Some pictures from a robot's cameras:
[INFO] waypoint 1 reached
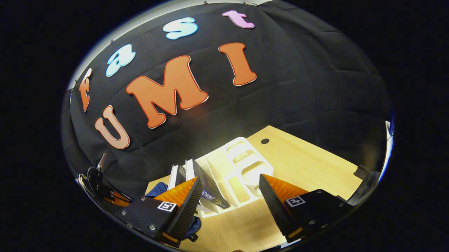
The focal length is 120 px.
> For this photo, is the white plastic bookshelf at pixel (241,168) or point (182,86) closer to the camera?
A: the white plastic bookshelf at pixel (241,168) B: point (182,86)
A
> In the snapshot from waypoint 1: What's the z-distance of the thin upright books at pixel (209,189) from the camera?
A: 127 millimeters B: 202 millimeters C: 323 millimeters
C
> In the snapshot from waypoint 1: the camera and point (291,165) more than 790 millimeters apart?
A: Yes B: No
B
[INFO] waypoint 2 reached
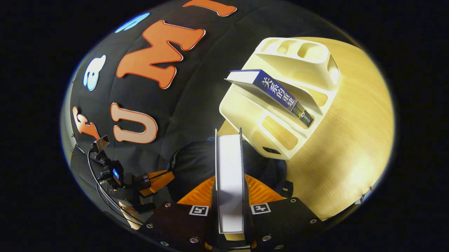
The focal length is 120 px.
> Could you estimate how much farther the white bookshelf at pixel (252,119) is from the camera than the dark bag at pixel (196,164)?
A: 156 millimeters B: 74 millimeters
A
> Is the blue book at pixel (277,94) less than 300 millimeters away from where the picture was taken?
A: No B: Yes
B
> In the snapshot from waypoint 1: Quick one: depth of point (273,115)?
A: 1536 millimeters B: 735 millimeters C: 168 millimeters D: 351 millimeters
B
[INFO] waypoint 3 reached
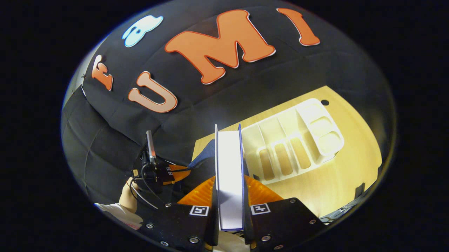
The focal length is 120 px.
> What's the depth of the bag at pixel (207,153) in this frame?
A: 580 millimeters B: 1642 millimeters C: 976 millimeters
A
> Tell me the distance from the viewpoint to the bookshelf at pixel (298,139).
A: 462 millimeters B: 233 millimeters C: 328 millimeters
A
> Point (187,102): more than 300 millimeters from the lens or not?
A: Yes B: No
A
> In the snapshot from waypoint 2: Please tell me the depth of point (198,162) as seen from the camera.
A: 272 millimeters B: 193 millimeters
A
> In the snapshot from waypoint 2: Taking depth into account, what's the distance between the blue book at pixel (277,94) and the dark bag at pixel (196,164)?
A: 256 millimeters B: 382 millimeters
A
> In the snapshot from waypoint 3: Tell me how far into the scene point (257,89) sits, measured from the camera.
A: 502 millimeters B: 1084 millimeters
A
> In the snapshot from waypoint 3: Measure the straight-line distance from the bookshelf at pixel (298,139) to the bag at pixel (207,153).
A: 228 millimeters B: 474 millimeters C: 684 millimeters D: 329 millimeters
B
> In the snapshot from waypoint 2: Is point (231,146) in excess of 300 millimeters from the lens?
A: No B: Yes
A
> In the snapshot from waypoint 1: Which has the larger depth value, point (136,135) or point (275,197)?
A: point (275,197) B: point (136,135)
B
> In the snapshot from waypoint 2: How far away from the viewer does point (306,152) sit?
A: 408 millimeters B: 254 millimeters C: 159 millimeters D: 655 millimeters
B
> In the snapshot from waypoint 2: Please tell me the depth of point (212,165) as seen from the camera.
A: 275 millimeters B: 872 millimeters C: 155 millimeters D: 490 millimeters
A
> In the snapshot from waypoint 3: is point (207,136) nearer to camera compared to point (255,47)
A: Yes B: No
B
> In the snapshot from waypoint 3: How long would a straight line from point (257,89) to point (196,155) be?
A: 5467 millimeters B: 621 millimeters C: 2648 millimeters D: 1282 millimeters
B
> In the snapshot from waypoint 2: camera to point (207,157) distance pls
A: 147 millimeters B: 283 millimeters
B
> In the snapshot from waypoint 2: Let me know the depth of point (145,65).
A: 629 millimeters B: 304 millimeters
B
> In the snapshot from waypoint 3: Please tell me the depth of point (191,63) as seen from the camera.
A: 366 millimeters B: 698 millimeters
A
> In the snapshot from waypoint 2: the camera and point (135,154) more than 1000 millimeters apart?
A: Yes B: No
B
